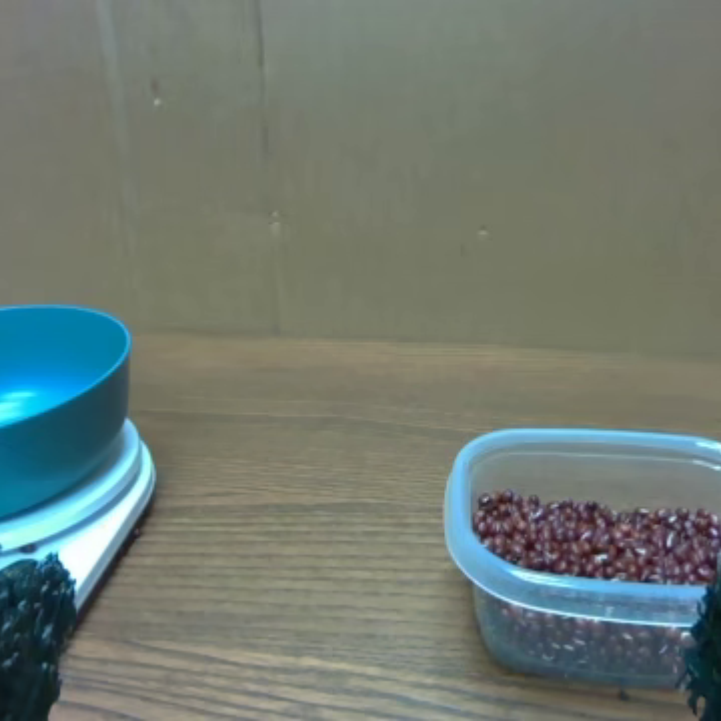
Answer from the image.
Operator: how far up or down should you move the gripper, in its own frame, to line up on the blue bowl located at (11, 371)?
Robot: down: 11.3 cm
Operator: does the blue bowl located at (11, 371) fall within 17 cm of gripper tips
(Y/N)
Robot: N
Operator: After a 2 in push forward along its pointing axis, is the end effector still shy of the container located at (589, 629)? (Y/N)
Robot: Y
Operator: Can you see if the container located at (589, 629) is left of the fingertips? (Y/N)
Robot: N
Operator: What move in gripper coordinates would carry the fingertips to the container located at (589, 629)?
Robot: right: 7.9 cm, then down: 13.6 cm, then forward: 12.0 cm
